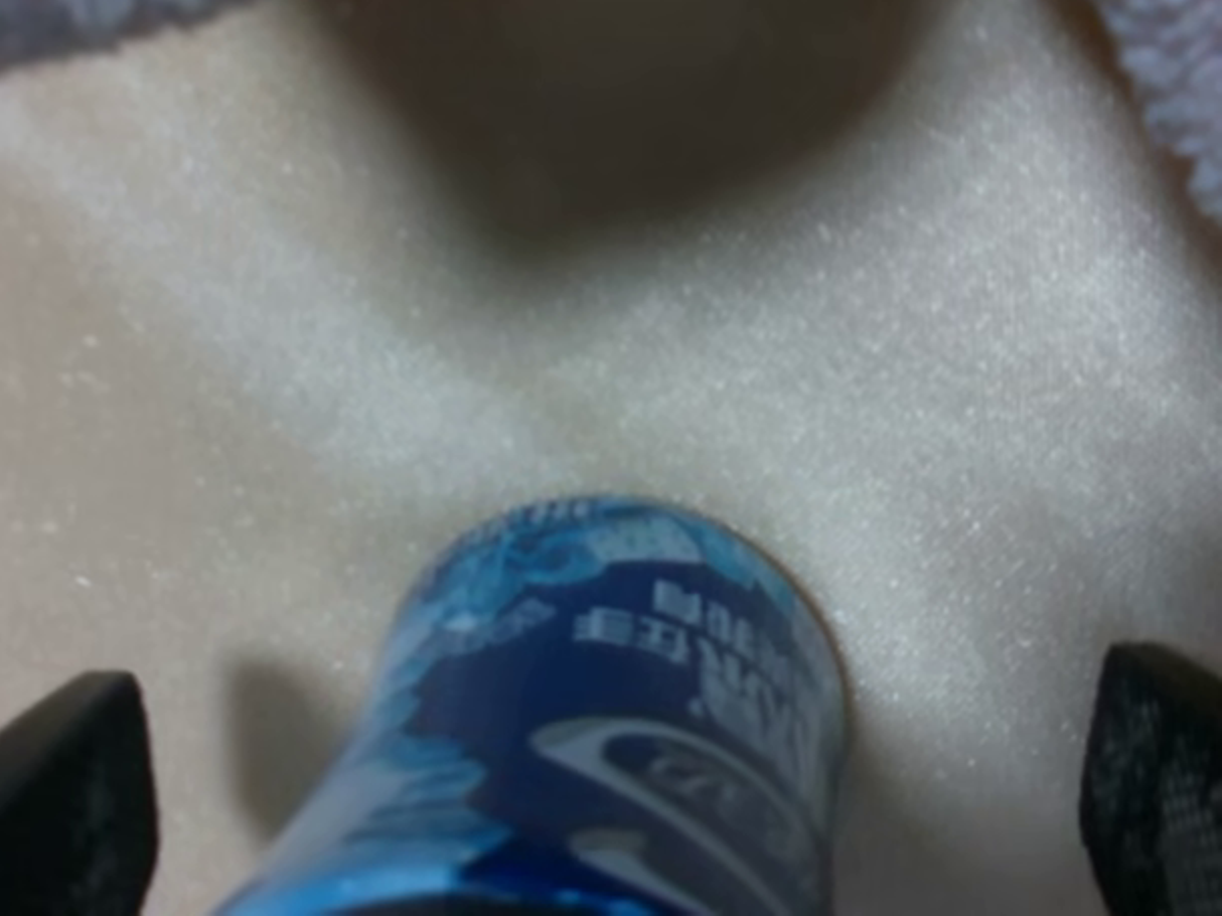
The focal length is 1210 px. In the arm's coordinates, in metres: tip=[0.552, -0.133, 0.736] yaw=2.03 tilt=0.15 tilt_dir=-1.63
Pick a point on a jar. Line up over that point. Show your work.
Jar: pixel (619, 757)
Where the gripper would land: (630, 690)
Offset right in the picture ≈ 0.002 m
Offset up in the picture ≈ 0.018 m (as if seen from straight overhead; perspective puts the point's pixel below the landing spot)
Picture right, in the arm's axes = (cos(yaw), sin(yaw)) = (cos(2.03), sin(2.03)) = (-0.443, 0.896)
Picture up, in the arm's axes = (-sin(yaw), cos(yaw)) = (-0.896, -0.443)
Move = offset right × picture right + offset up × picture up = 0.002 × (-0.443, 0.896) + 0.018 × (-0.896, -0.443) = (-0.017, -0.006) m
Target = tip + move = (0.552, -0.133) + (-0.017, -0.006) = (0.535, -0.139) m
Length of the move = √((-0.017)² + (-0.006)²) = 0.018 m
Lined up before moving (within 0.02 m)? 0.018 < 0.02, so yes
